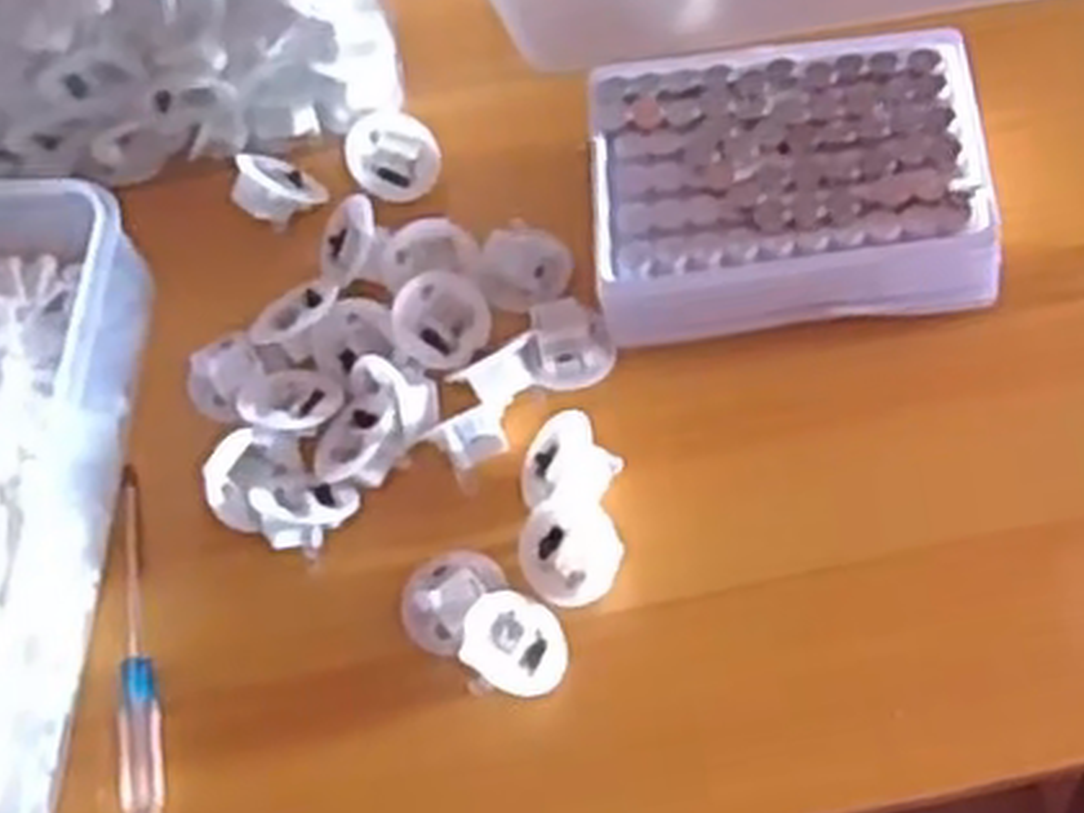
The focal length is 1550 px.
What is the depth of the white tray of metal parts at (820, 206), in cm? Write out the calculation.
Edge pixels: (593, 211), (990, 167)
True size ≈ 13.6 cm
Size in the image = √((990 - 593)² + (211 - 167)²) = 399 px
Depth = focal length · true size / size in the image = 1550 · 13.6 / 399 = 52.8 cm
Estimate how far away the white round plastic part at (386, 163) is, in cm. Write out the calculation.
Edge pixels: (343, 157), (442, 157)
True size ≈ 3.6 cm
Size in the image = 442 - 343 = 99 px
Depth = focal length · true size / size in the image = 1550 · 3.6 / 99 = 56.4 cm
